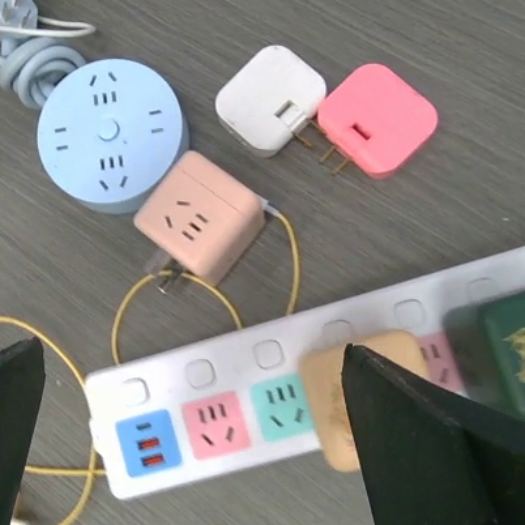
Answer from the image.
If the round blue socket is dragged toward the white power strip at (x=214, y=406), which side of the round blue socket trails, right or left? -> left
Suppose the round blue socket is pushed on its right side, camera view. Does it slide toward the white power strip? -> no
